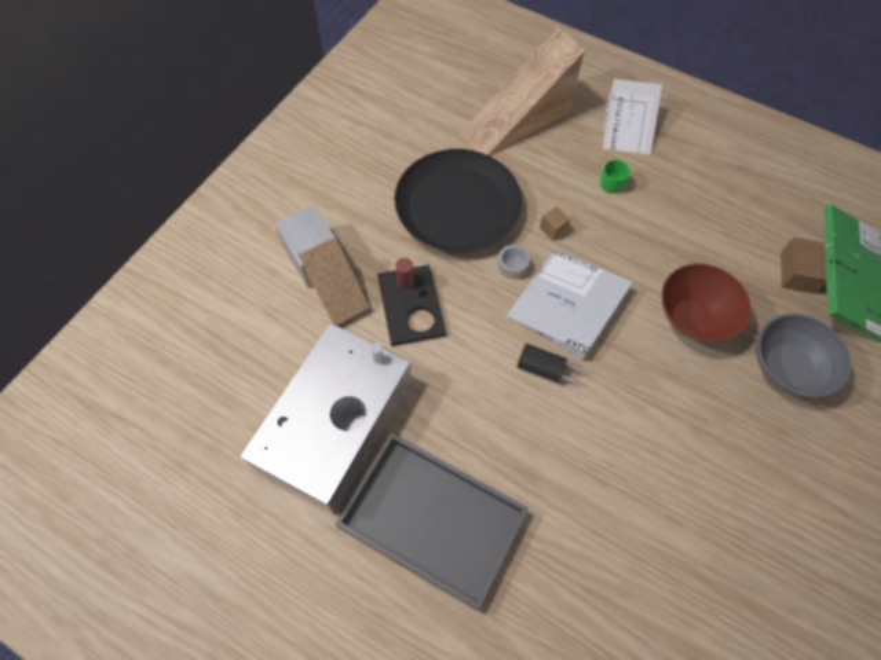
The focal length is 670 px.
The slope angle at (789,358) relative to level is 0°.
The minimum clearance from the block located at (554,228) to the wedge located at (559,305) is 1.2cm.
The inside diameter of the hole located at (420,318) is 2.9cm.
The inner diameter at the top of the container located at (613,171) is 2.8cm.
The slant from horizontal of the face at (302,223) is 0°.
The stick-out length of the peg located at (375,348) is 2.4cm.
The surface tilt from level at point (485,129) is 36°.
